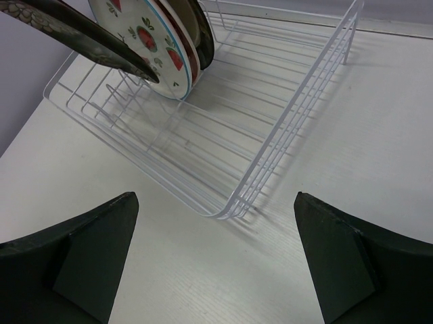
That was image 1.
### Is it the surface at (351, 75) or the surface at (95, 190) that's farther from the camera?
surface at (95, 190)

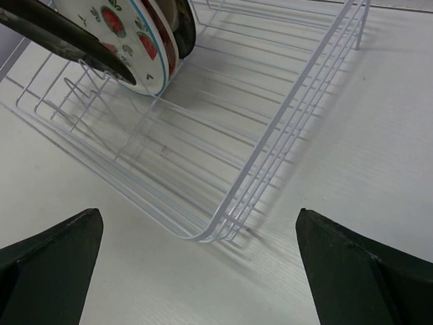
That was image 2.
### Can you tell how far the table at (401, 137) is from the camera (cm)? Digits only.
31.6

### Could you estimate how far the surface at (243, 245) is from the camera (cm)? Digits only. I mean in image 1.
32.5

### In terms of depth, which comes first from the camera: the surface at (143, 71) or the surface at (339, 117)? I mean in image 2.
surface at (339, 117)

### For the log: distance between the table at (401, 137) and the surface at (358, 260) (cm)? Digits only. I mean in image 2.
26.6

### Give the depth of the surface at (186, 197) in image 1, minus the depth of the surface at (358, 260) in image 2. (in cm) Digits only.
29.3

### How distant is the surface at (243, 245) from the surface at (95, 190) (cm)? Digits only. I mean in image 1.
28.6

